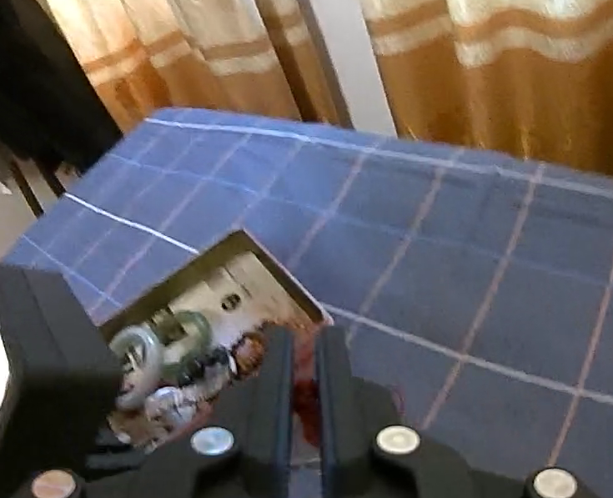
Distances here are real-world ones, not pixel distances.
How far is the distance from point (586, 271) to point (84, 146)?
1.238 m

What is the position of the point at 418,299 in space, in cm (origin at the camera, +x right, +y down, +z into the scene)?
(8.7, 4.0, 39.2)

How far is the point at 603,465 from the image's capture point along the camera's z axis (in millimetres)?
255

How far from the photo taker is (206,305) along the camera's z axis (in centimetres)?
46.0

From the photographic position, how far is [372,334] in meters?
0.386

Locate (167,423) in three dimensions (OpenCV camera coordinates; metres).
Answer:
(-0.104, 0.133, 0.361)

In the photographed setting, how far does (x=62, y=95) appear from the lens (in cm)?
113.6

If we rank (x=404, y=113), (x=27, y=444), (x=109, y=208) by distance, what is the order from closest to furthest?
(x=27, y=444), (x=109, y=208), (x=404, y=113)

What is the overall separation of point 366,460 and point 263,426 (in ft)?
0.060

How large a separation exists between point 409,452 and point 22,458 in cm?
9.6

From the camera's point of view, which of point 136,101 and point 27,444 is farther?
point 136,101

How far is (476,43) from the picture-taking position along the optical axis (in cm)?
65.3

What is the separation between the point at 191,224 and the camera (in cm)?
54.9

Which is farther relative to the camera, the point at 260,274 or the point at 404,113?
the point at 404,113

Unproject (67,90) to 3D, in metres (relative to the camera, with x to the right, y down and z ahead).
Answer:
(-0.605, -0.393, 1.148)

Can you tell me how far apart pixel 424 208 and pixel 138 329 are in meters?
0.271

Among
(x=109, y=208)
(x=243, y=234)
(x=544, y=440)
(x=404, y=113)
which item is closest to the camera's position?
(x=544, y=440)

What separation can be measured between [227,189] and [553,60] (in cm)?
48.9

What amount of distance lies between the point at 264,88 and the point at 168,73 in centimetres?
33.5

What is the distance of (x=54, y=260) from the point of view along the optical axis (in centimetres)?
59.5

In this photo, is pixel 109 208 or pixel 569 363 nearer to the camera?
pixel 569 363

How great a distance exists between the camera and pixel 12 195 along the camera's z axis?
1.494 meters

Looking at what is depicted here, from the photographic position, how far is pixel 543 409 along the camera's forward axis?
0.977 ft
